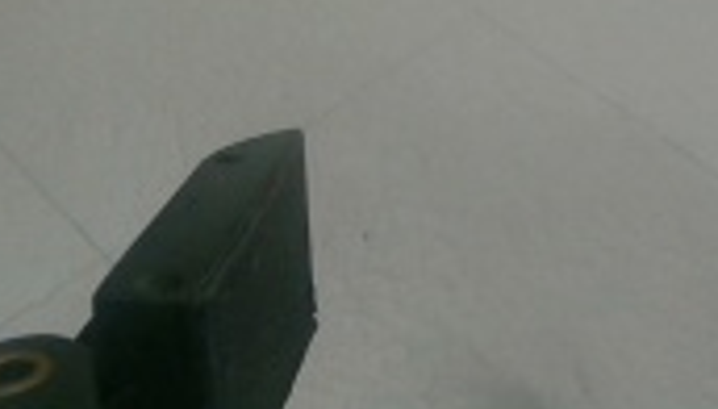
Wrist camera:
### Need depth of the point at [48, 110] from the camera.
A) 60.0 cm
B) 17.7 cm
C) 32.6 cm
B) 17.7 cm

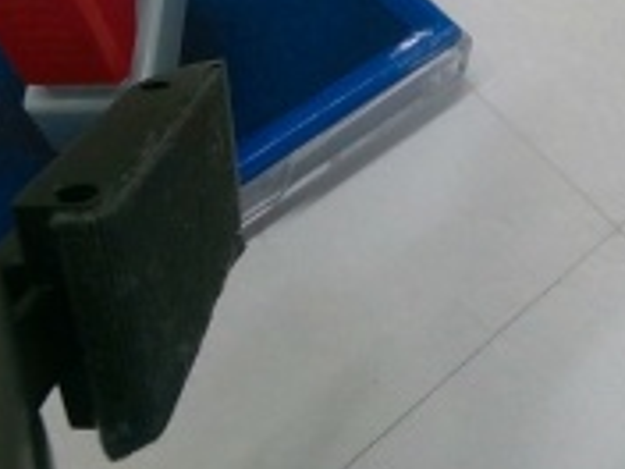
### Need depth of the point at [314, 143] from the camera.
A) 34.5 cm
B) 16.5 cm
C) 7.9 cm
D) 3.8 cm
B) 16.5 cm

